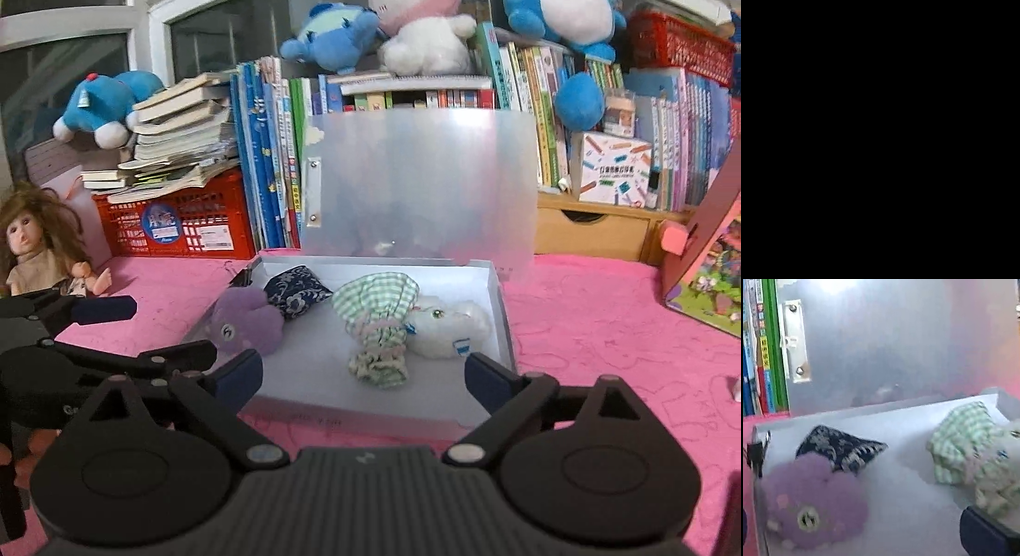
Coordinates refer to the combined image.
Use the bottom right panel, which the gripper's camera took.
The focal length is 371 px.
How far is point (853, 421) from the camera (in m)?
0.395
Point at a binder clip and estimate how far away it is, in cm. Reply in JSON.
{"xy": [754, 450], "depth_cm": 32.6}
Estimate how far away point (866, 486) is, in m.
0.327
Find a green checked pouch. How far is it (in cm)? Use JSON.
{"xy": [973, 454], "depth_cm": 28.8}
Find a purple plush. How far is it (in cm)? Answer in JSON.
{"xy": [813, 504], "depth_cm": 26.2}
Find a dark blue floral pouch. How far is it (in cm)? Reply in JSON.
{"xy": [841, 448], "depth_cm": 33.1}
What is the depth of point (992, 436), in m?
0.305
